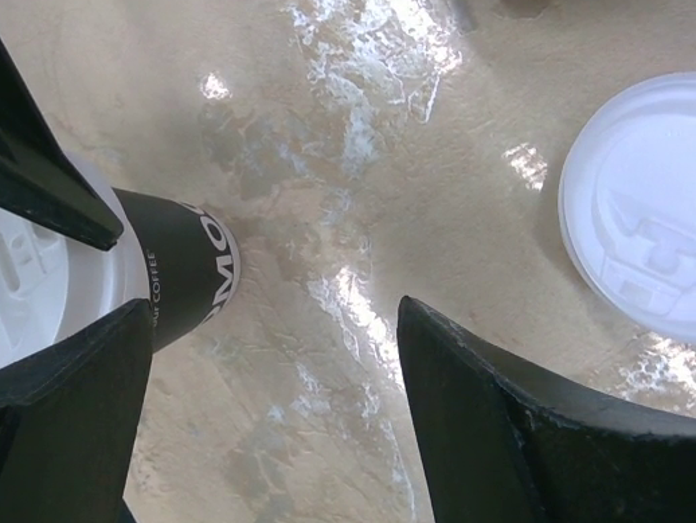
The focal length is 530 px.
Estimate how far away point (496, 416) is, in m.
0.08
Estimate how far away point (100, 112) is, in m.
0.31
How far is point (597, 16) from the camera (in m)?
0.21
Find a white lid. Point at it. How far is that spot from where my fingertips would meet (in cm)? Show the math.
Where the fingertips would meet: pixel (273, 309), depth ~ 14.9 cm
White lid: pixel (630, 171), depth ~ 18.9 cm
Ahead = object depth - fingertip depth = 18.9 - 14.9 = 4.0 cm
Right of the fingertips ~ 12.9 cm
Down from the fingertips ~ -4.5 cm
Straight-line distance = sqrt(ahead**2 + right**2 + down**2) = sqrt(4.0**2 + 12.9**2 + (-4.5)**2) = 14.2 cm
